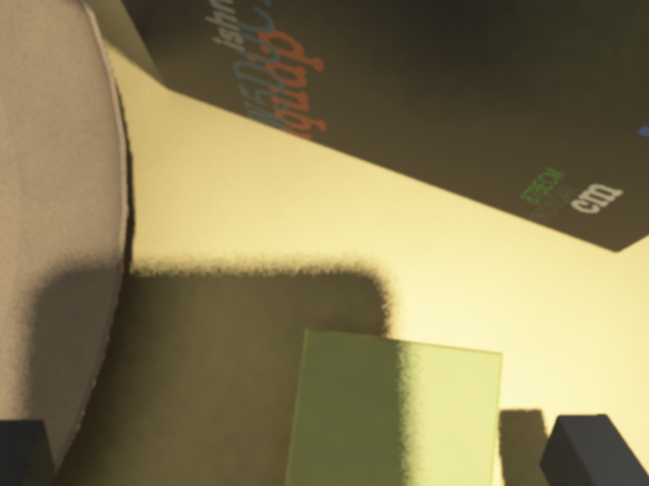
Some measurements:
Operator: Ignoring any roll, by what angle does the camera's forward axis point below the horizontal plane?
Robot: 76 degrees
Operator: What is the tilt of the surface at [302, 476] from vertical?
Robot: 90 degrees
